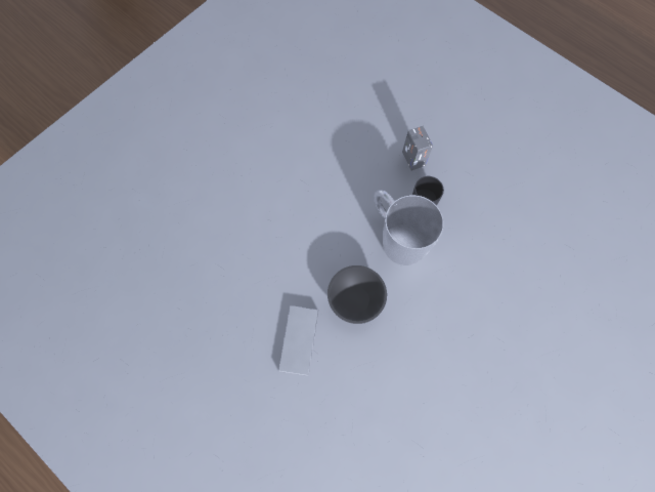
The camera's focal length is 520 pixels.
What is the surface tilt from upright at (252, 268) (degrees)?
Roughly 90 degrees.

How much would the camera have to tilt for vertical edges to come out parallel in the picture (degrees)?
Roughly 70 degrees.

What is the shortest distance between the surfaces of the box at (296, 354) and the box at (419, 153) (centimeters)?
Roughly 27.5 centimetres.

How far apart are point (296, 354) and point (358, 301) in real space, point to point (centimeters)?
Roughly 11.9 centimetres.

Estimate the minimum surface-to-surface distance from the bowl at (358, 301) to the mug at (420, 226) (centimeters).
Roughly 3.6 centimetres.

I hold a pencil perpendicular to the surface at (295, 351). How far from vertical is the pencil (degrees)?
Roughly 0 degrees.

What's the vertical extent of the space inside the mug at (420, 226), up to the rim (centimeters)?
Roughly 8.7 centimetres.

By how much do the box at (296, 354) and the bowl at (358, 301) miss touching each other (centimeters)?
Roughly 2.0 centimetres.

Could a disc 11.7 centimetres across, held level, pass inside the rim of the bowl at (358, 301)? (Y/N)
N.

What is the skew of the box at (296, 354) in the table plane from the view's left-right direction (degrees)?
Roughly 82 degrees.

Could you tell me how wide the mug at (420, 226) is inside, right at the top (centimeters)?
Roughly 7.7 centimetres.

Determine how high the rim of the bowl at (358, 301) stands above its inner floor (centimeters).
Roughly 3.4 centimetres.

